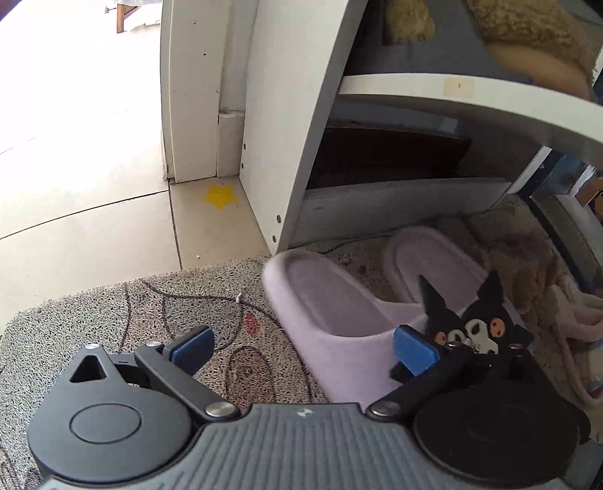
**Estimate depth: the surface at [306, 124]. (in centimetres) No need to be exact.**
18 cm.

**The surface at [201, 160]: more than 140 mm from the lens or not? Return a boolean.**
True

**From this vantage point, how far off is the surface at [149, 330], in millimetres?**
233 mm.

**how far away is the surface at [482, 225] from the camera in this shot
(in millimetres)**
448 mm.

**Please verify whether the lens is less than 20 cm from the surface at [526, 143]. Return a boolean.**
False

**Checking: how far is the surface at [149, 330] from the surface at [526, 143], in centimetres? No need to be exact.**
65 cm.

